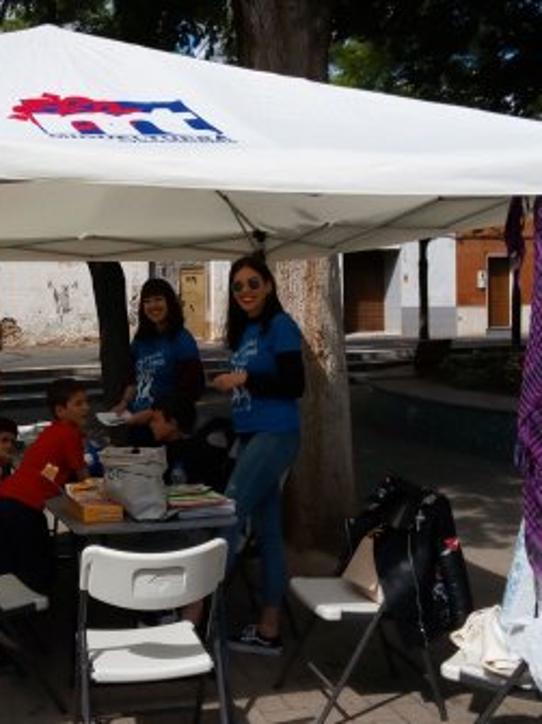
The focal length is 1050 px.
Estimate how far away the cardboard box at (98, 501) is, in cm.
419.9
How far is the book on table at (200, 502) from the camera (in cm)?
429.3
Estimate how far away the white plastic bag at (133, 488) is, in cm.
413.3
